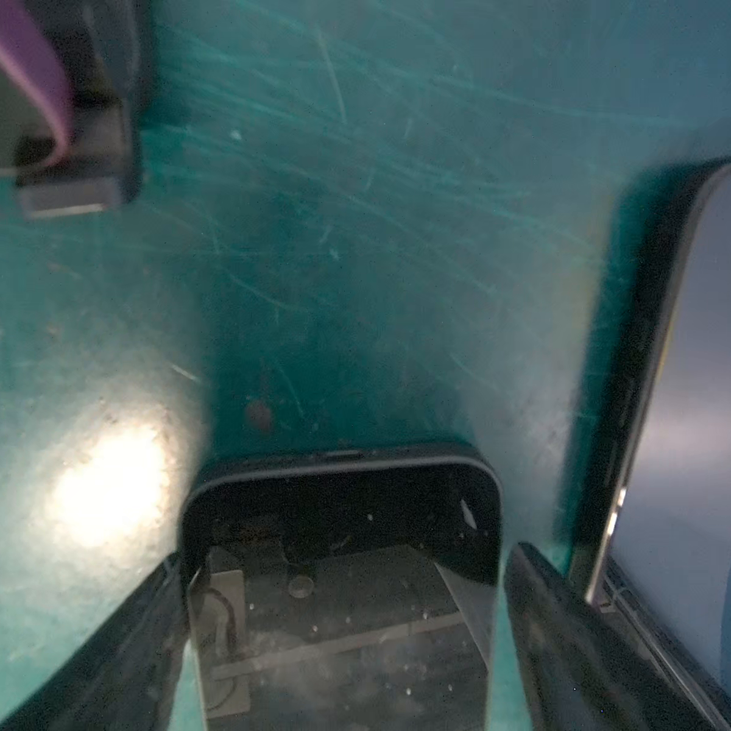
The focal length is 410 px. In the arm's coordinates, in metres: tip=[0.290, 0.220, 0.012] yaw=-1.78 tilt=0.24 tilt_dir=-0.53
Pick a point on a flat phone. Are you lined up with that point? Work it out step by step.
Flat phone: pixel (342, 608)
Where the gripper would land: (336, 570)
Gap right in the picture ≈ 0.001 m
Gap up in the picture ≈ -0.002 m
Picture right, in the arm's axes = (cos(yaw), sin(yaw)) = (cos(-1.78), sin(-1.78)) = (-0.208, -0.978)
Picture up, in the arm's axes = (-sin(yaw), cos(yaw)) = (0.978, -0.208)
Move = gap right · picture right + gap up · picture up = 0.001 · (-0.208, -0.978) + (-0.002) · (0.978, -0.208) = (-0.002, -0.001) m
Goal = tip + move = (0.290, 0.220) + (-0.002, -0.001) = (0.288, 0.219) m
Length of the move = √((-0.002)² + (-0.001)²) = 0.002 m
Lined up (within 0.02 m)? 0.002 < 0.02, so yes
